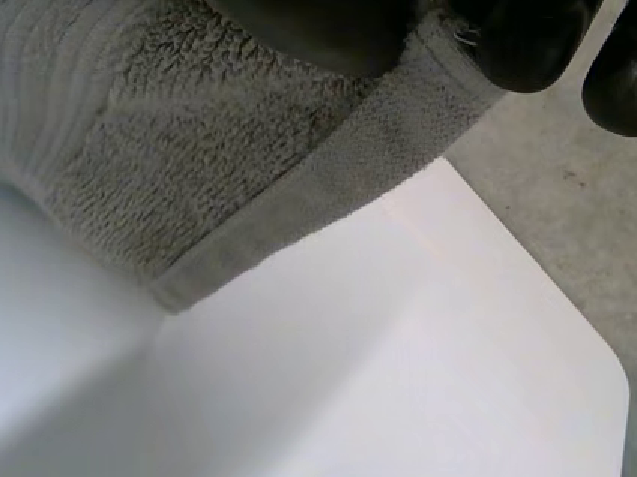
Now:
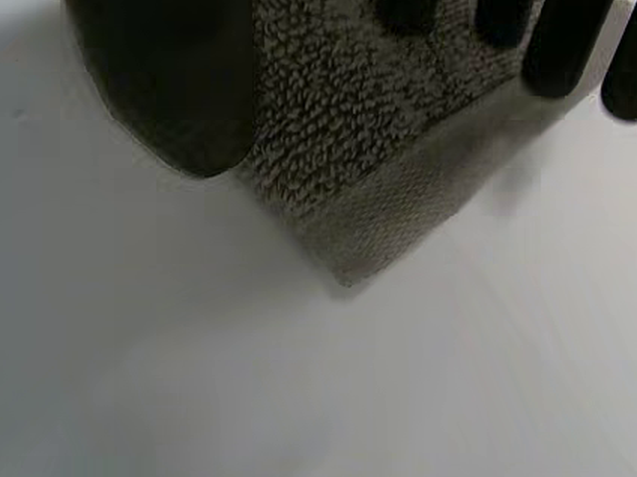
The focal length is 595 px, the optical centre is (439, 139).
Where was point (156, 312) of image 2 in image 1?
out of view
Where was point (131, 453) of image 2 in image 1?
out of view
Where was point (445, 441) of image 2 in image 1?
out of view
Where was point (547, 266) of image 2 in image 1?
out of view
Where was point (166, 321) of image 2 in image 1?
out of view
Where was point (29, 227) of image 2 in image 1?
out of view
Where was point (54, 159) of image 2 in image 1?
out of view
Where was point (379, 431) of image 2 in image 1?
out of view
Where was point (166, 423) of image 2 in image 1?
out of view
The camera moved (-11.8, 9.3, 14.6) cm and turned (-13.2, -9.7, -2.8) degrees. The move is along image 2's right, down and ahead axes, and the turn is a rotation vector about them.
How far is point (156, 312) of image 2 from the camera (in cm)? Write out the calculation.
In image 1: out of view, so can't triangulate
Depth ≈ 11.3 cm
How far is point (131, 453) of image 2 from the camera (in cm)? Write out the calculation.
In image 1: out of view, so can't triangulate
Depth ≈ 10.2 cm
